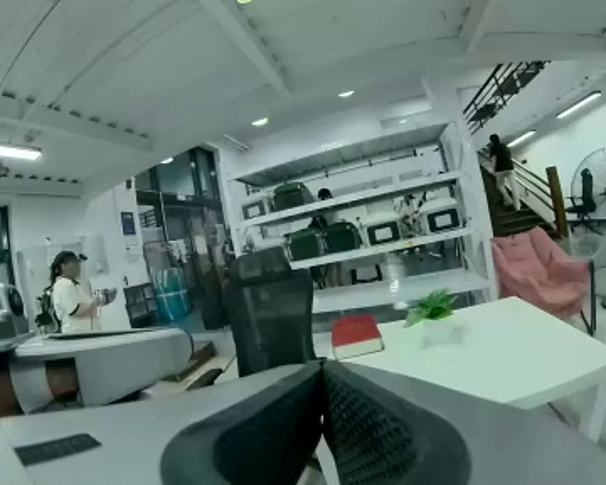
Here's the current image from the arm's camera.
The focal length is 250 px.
Measured from the camera, the surface at x=514, y=388 is 0.42 m away.
Taking depth into account, the surface at x=287, y=248 and the surface at x=162, y=115 are 2.12 m apart.
From the viewpoint of this photo, the surface at x=350, y=297 is 2.17 m away.
From where the picture was taken, the surface at x=526, y=101 is about 3.51 m away.
